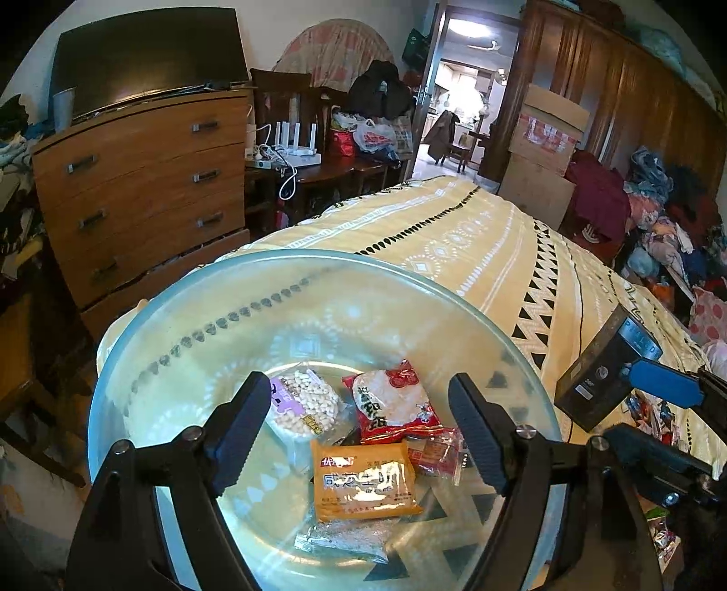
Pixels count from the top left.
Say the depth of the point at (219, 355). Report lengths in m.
0.29m
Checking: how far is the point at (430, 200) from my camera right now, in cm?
83cm
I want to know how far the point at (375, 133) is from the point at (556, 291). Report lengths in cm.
151cm
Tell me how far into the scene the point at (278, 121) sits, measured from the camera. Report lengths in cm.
126cm
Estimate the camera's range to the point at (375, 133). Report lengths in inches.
63in
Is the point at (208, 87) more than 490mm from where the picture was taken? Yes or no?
yes
